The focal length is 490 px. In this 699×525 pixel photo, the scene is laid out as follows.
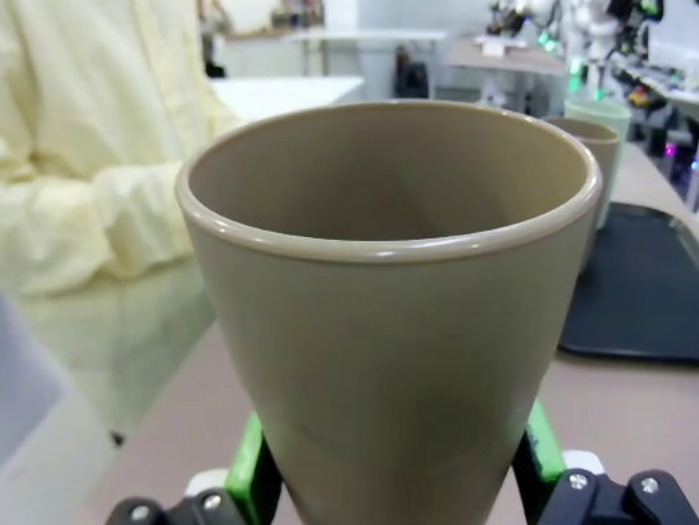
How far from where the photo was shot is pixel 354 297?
2.41 inches

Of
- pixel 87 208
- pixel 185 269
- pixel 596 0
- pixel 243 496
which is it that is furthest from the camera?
pixel 596 0

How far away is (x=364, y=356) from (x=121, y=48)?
0.530 metres

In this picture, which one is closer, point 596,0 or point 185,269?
point 185,269

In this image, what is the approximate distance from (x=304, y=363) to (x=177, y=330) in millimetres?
576

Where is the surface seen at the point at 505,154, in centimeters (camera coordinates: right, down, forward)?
(3.6, -2.5, 10.7)

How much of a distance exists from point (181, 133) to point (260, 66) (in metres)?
3.798

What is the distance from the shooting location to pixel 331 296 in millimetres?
62

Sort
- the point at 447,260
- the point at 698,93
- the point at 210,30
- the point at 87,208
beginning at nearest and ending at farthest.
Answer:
the point at 447,260 < the point at 87,208 < the point at 698,93 < the point at 210,30

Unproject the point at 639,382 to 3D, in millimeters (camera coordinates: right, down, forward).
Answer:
(250, 104, 362)

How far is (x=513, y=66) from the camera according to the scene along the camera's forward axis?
199.2 cm

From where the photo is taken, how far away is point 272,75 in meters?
4.002

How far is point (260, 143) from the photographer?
4.20 inches

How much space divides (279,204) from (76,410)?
5.687ft

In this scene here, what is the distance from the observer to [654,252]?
0.541 meters

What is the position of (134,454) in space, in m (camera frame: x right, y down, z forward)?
(-0.160, 0.143, 0.321)

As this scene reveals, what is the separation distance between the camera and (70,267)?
454mm

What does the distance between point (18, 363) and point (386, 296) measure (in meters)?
2.166

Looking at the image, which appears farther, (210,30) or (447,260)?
(210,30)

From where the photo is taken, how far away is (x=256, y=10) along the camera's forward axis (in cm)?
423.6

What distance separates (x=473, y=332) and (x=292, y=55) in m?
4.174

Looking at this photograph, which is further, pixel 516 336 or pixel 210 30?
pixel 210 30

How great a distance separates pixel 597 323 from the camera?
0.434 metres
